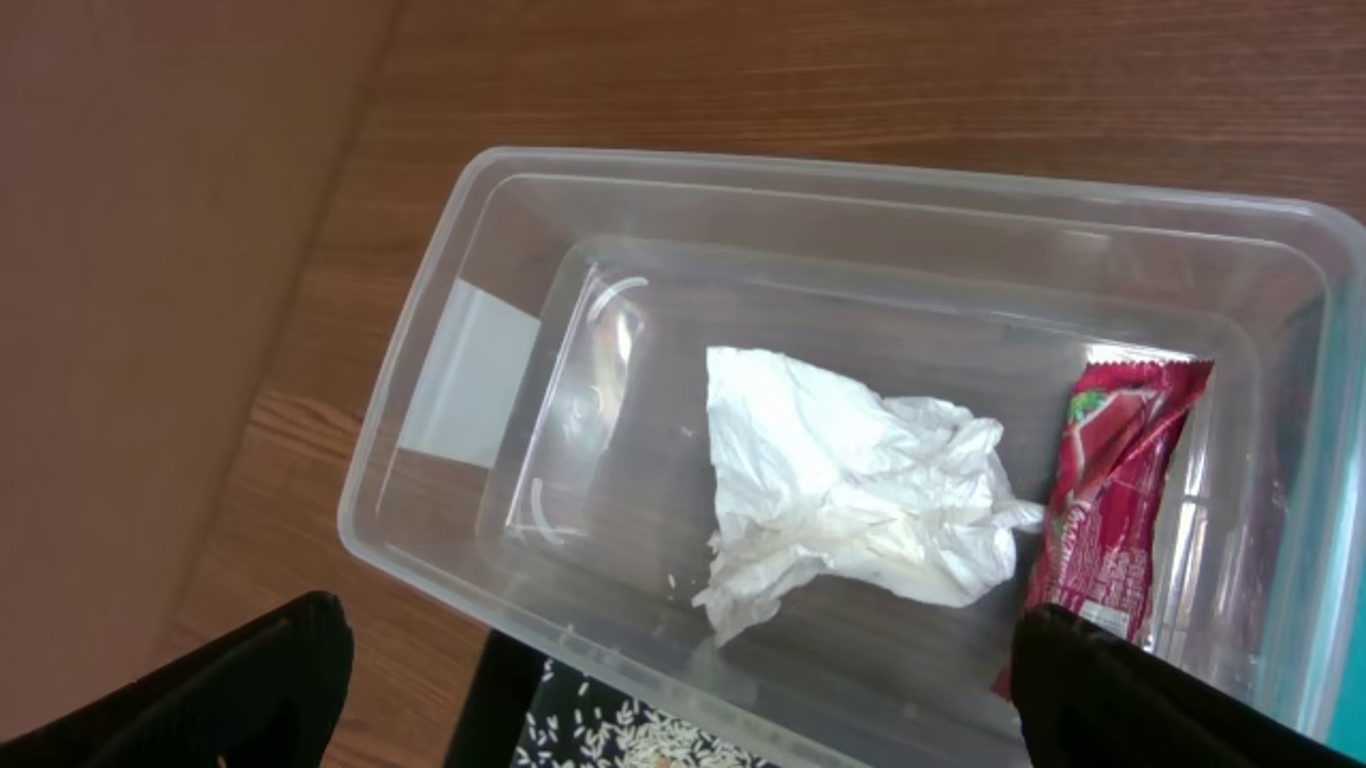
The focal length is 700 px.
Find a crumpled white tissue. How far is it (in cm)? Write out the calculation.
Location: (842, 502)
Edges: (715, 495), (1041, 515)
Span in pixels = √((1041 − 715)² + (515 − 495)²) = 327 px
Physical span ≈ 12.3 cm
Distance from the camera = focal length × physical span / span in pixels = 700 × 12.3 / 327 = 26.3 cm
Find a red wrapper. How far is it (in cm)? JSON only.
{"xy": [1110, 502], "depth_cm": 24.9}
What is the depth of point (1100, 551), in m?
0.250
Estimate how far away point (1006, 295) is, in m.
0.289
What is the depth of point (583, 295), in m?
0.383
